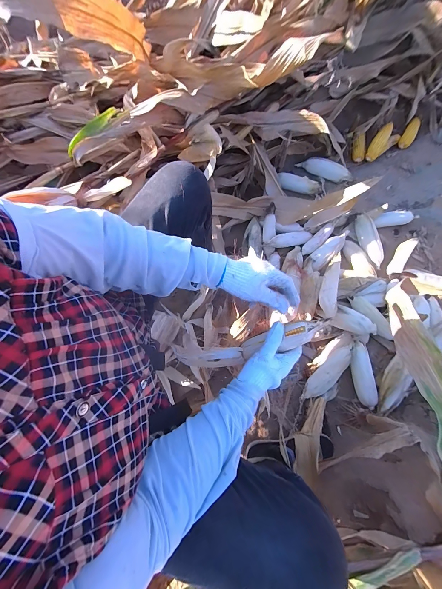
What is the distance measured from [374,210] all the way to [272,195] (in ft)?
1.303

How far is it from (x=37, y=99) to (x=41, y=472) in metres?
1.000

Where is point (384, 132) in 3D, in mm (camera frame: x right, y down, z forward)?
(684, -676, 1085)

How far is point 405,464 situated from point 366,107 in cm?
137.0

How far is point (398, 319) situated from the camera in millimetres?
646

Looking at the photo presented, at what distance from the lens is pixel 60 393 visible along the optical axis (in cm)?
23.3

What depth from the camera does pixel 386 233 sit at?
101.5 centimetres

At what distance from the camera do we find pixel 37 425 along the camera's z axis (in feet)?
0.650

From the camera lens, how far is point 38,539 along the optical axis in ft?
0.608

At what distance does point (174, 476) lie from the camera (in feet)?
1.086

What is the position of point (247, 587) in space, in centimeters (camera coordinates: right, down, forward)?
(3.1, 34.3, 30.2)

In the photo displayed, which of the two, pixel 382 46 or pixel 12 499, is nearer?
pixel 12 499

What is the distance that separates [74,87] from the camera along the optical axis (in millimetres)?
764

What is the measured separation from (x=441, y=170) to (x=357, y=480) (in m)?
1.259

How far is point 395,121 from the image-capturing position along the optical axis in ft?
3.778

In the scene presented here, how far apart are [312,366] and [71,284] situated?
77.1cm

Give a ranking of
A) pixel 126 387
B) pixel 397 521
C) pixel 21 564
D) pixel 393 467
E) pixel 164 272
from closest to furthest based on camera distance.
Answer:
pixel 21 564 → pixel 126 387 → pixel 164 272 → pixel 397 521 → pixel 393 467

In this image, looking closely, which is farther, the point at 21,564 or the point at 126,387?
the point at 126,387

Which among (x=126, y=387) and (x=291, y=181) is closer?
(x=126, y=387)

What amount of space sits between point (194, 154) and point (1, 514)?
3.004 ft

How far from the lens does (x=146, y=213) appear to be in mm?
500

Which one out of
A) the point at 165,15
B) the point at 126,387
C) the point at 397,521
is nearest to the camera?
the point at 126,387

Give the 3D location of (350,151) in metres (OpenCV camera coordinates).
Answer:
(0.566, -0.626, 1.136)
